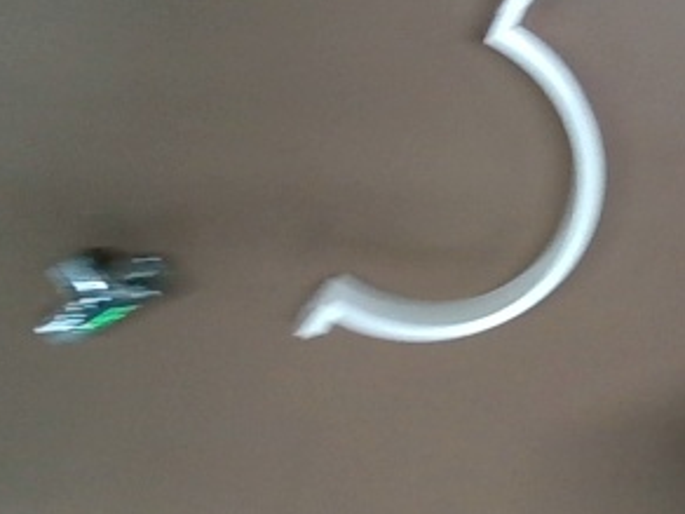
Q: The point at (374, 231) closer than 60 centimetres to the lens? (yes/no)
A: Yes.
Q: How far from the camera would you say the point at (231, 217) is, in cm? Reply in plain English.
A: Maybe 46.0 centimetres.
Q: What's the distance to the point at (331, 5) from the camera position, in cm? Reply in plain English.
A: Somewhere near 41.3 centimetres.
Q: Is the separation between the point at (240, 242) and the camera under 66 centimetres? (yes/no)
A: Yes.
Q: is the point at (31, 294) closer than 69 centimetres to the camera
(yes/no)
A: Yes.
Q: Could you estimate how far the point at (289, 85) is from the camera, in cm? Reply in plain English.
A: 43.0 centimetres or so.
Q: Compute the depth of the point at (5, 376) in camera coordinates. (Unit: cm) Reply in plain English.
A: The camera is 51.1 centimetres from the point at (5, 376).
